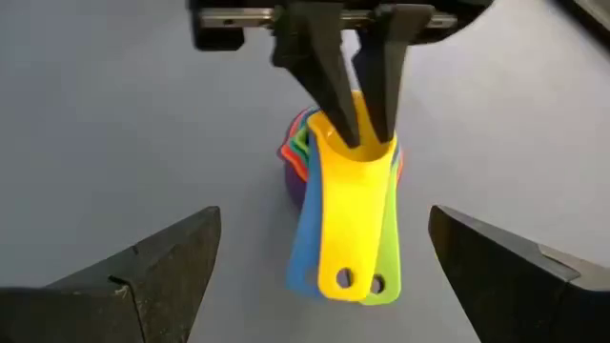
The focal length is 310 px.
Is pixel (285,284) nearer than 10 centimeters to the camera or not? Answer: no
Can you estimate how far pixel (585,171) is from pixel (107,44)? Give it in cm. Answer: 48.6 centimeters
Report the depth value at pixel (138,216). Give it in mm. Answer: 226 millimeters
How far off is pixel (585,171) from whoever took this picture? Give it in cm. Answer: 30.4 centimeters
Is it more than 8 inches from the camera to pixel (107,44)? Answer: yes
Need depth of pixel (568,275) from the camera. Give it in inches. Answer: 2.5 inches
